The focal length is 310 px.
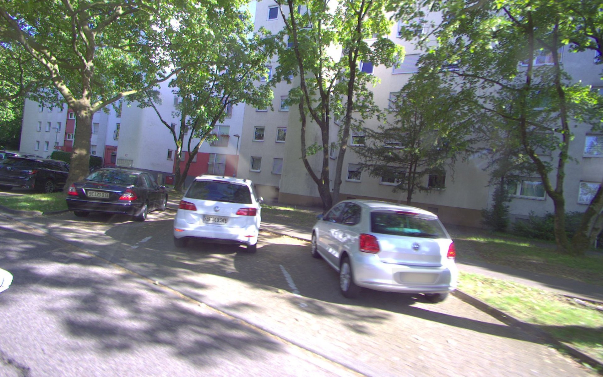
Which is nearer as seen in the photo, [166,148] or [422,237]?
[422,237]

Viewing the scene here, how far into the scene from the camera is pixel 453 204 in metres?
21.7

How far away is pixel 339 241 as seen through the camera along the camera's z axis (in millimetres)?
5269

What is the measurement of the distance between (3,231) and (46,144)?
50.8 m

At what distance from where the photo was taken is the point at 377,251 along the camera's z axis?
4.40 metres

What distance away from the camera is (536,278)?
7237 millimetres

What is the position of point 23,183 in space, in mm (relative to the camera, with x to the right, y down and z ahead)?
(-10808, -494, 11973)

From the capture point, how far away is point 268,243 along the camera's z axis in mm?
8127

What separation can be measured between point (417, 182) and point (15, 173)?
1939cm

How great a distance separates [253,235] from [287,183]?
54.3 ft

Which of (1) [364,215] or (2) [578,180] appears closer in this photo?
(1) [364,215]

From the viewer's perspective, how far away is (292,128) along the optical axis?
22.8m

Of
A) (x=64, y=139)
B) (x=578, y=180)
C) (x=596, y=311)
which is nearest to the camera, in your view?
(x=596, y=311)

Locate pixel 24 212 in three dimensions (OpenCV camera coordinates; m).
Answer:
(-7.19, 0.39, 8.02)

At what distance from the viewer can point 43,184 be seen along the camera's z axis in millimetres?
12548

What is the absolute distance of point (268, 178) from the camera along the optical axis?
2838 centimetres

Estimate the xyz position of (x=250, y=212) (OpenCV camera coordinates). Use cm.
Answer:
(-107, 31, 628)

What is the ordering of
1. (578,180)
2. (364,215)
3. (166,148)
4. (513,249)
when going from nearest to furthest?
(364,215), (513,249), (578,180), (166,148)

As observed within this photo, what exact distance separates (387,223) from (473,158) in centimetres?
2005

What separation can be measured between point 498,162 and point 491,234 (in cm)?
463

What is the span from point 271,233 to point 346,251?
4.88 metres

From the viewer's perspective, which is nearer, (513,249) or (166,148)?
(513,249)

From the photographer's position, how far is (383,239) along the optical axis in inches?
171
